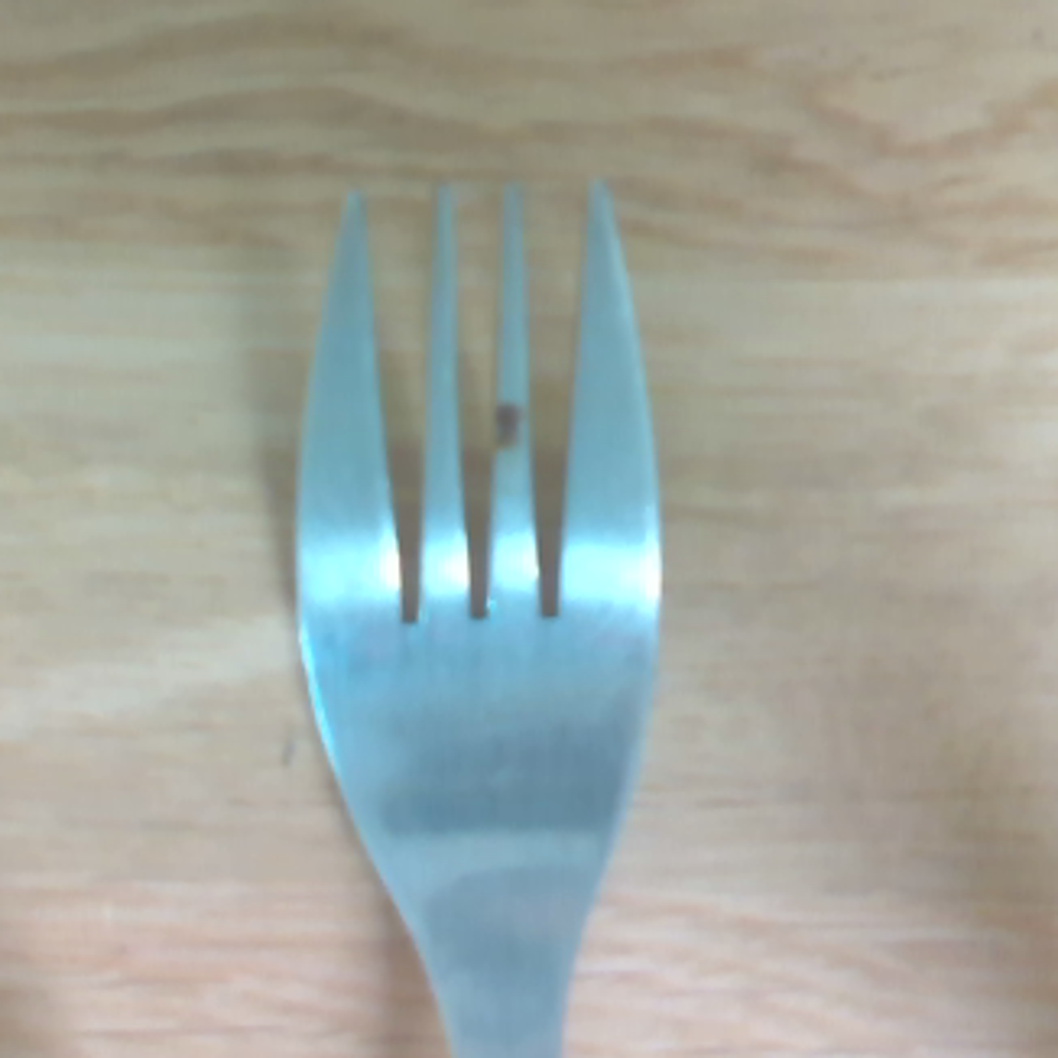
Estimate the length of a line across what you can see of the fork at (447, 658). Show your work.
Actual span ≈ 3.0 cm
Edge pixels: (303, 658), (657, 658)
Span in pixels = 657 - 303 = 354 px
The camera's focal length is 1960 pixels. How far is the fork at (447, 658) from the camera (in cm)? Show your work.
Distance from the camera = focal length · actual span / span in pixels = 1960 · 3.0 / 354 = 16.6 cm
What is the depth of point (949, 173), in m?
0.168
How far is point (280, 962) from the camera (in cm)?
16.8
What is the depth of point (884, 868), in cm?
16.7
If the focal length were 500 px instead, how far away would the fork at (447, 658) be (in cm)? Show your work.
Distance from the camera = focal length · actual span / span in pixels = 500 · 3.0 / 354 = 4.2 cm
